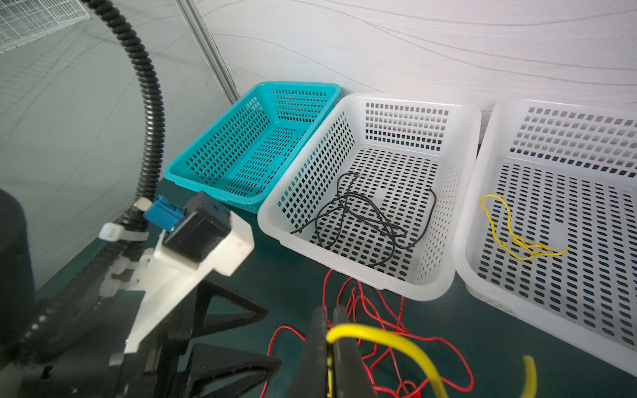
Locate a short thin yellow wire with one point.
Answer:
[510, 234]

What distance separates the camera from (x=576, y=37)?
0.32 meters

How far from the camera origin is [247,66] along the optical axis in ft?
2.17

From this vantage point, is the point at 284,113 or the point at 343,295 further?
the point at 284,113

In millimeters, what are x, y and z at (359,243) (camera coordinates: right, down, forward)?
(52, 83, 384)

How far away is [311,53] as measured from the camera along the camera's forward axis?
53.4 centimetres

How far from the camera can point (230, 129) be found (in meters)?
0.56

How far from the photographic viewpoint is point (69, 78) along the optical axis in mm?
454

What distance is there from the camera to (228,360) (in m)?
0.15

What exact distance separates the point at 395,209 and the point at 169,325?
347 mm

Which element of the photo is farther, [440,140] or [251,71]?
[251,71]

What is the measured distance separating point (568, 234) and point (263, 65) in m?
0.73

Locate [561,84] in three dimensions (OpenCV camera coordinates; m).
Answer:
(0.378, -0.164, 0.364)

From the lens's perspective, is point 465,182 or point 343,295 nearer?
point 465,182

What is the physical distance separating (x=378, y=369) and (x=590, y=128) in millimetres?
464

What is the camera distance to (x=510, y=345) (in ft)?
0.88

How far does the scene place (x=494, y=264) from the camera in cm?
31.6

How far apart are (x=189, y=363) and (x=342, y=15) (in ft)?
1.77

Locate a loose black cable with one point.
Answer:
(362, 213)
